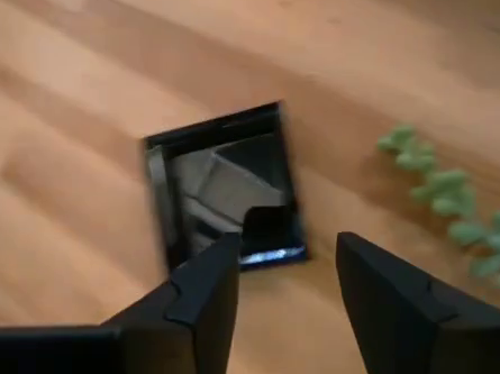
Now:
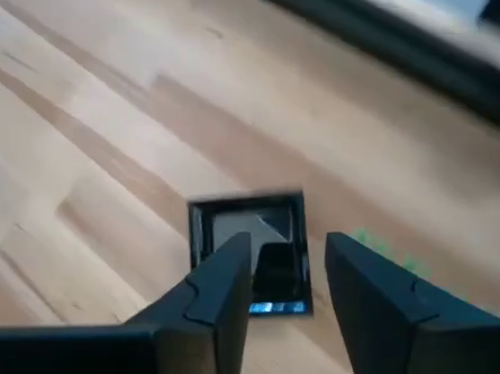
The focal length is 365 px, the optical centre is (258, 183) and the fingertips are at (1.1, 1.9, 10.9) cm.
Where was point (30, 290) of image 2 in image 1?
out of view
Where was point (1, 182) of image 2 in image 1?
out of view
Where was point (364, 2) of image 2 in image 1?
out of view
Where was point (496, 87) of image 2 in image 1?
out of view
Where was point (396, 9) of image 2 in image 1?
out of view
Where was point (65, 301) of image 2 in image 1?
[22, 282]
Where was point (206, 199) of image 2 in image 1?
[165, 135]
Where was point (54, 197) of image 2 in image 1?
out of view
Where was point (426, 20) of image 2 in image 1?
out of view
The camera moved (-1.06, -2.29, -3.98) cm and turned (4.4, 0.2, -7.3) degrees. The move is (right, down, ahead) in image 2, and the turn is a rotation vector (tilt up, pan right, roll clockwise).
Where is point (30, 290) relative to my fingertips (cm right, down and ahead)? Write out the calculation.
Same point in image 1: out of view, so can't triangulate
Depth by eye ≈ 23.0 cm
Right of the camera = (x - centre x) · depth / focal length = (30 - 258) · 23.0 / 365 = -14.4 cm
Down from the camera = (y - centre y) · depth / focal length = (290 - 183) · 23.0 / 365 = 6.7 cm
From the fingertips = (right, down, depth) - fingertips = (-14.4, 6.7, 23.0) - (1.1, 1.9, 10.9) = (-15.5, 4.8, 12.1) cm
If I closed now, would that point be between the fingertips? no
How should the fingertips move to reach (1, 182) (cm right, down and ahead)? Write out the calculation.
Same point in image 1: out of view, so can't triangulate
Depth by eye ≈ 24.6 cm
Right of the camera ≈ -17.5 cm
Down from the camera ≈ -0.1 cm
From the fingertips = (right, down, depth) - fingertips = (-17.5, -0.1, 24.6) - (1.1, 1.9, 10.9) = (-18.6, -2.0, 13.7) cm
If I closed now, would that point be between the fingertips? no
